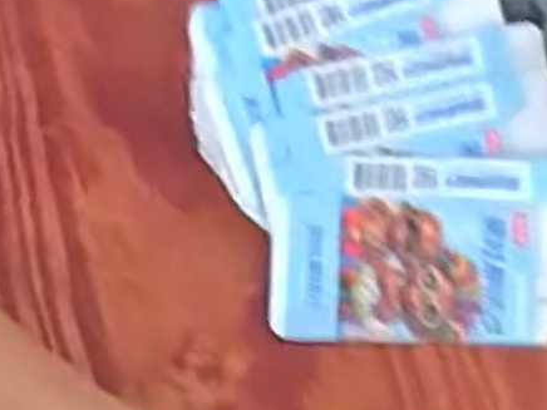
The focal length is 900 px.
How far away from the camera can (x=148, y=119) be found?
470mm

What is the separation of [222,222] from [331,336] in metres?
0.079

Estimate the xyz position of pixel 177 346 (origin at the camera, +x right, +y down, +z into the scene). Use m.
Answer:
(-0.043, 0.064, 0.409)

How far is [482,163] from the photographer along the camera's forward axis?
0.412 meters

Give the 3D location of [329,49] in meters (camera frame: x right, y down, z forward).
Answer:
(0.026, -0.073, 0.421)

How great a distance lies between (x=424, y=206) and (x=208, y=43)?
0.419 ft

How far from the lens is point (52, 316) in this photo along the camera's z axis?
1.392 ft

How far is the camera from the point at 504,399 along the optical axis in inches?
15.23

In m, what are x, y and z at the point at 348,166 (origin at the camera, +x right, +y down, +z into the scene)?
(0.034, -0.018, 0.411)

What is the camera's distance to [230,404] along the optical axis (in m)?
0.396

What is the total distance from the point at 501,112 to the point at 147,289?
0.187 m

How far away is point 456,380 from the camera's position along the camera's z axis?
39.2cm

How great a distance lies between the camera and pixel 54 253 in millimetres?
438

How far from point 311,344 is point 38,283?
5.22 inches

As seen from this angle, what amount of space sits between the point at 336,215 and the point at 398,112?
0.057 metres

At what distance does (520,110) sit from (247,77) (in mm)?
131

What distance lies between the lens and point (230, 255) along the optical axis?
1.405 ft

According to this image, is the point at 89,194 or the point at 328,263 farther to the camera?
the point at 89,194

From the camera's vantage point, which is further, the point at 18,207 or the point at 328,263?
the point at 18,207

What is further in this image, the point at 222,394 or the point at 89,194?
the point at 89,194

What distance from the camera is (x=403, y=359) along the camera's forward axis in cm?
39.8
